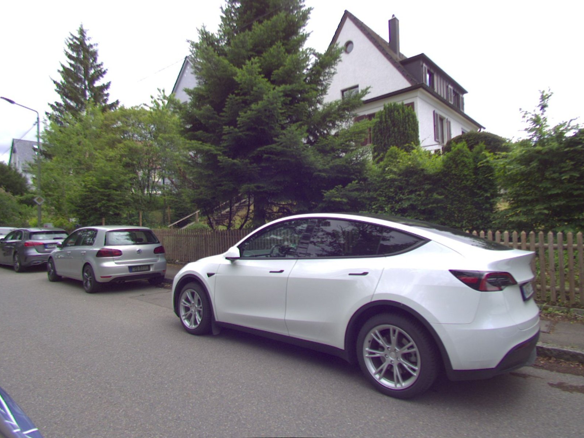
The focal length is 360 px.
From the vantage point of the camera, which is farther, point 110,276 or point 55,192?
point 55,192

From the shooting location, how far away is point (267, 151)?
28.5 ft

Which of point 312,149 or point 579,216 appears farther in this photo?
point 312,149

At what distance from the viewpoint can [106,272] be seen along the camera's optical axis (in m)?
7.77

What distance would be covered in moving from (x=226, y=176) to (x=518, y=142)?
642cm

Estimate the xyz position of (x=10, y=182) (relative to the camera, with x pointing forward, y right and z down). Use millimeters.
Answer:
(45765, -35574, -4505)

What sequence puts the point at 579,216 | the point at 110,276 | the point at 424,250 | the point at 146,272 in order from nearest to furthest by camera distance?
1. the point at 424,250
2. the point at 579,216
3. the point at 110,276
4. the point at 146,272

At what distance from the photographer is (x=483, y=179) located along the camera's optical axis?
24.6 ft

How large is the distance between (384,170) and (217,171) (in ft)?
13.7

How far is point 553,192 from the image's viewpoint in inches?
248

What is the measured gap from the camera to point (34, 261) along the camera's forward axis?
1150cm

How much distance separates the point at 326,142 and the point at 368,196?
72.0 inches

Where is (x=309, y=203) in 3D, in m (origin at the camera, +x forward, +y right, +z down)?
(9.63, 0.46, -0.40)

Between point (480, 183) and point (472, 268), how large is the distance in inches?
211

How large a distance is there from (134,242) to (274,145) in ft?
15.5

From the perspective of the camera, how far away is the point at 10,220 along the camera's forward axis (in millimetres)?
36649

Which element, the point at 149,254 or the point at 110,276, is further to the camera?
the point at 149,254

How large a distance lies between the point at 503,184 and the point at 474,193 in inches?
22.4

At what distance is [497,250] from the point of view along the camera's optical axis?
10.1 ft

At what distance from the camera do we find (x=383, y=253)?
3.49 meters

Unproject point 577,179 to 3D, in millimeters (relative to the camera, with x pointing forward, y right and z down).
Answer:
(6396, 4987, -665)

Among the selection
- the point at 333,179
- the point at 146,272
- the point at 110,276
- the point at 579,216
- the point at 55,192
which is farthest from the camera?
the point at 55,192

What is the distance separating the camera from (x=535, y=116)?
22.0ft
